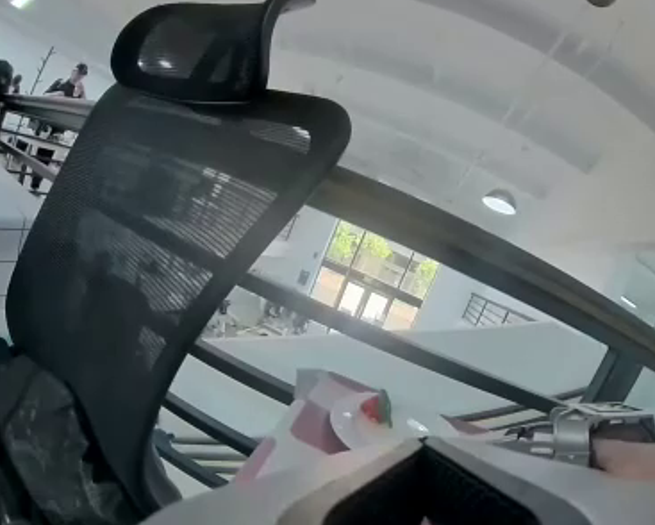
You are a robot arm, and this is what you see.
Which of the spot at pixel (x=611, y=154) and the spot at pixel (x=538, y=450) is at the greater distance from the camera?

The spot at pixel (x=611, y=154)

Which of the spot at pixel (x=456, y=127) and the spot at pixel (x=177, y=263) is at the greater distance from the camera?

The spot at pixel (x=456, y=127)

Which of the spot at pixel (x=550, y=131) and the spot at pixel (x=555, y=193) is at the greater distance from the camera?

The spot at pixel (x=555, y=193)

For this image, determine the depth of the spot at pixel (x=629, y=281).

Around 7.1 feet

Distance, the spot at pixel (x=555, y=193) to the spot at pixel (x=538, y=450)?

Around 17.9 feet

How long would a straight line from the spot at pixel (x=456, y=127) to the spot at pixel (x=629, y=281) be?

Around 11.8 feet

